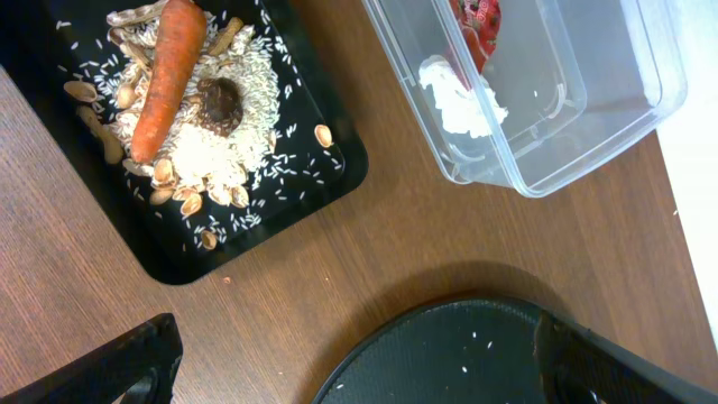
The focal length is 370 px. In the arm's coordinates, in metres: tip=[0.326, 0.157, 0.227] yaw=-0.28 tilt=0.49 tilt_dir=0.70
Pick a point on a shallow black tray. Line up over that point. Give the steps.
Shallow black tray: pixel (36, 45)
Going straight down, the gripper lands at: (285, 228)
Gap right in the picture ≈ -0.175 m
Gap up in the picture ≈ 0.134 m
Picture right, in the arm's axes = (cos(yaw), sin(yaw)) = (cos(-0.28), sin(-0.28)) = (0.961, -0.276)
Picture up, in the arm's axes = (-sin(yaw), cos(yaw)) = (0.276, 0.961)
Move = gap right × picture right + gap up × picture up = -0.175 × (0.961, -0.276) + 0.134 × (0.276, 0.961) = (-0.131, 0.177) m
Goal = tip + move = (0.326, 0.157) + (-0.131, 0.177) = (0.195, 0.334) m
Length of the move = √((-0.131)² + 0.177²) = 0.220 m
Lined up before moving (within 0.02 m)? 0.220 ≥ 0.02, so no
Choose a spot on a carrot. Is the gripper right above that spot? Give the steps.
Carrot: pixel (183, 21)
Going straight down, the gripper lands at: (285, 228)
Gap right in the picture ≈ -0.074 m
Gap up in the picture ≈ 0.152 m
Picture right, in the arm's axes = (cos(yaw), sin(yaw)) = (cos(-0.28), sin(-0.28)) = (0.961, -0.276)
Picture up, in the arm's axes = (-sin(yaw), cos(yaw)) = (0.276, 0.961)
Move = gap right × picture right + gap up × picture up = -0.074 × (0.961, -0.276) + 0.152 × (0.276, 0.961) = (-0.029, 0.166) m
Goal = tip + move = (0.326, 0.157) + (-0.029, 0.166) = (0.297, 0.323) m
Length of the move = √((-0.029)² + 0.166²) = 0.169 m
Lined up (within 0.02 m)? 0.169 ≥ 0.02, so no
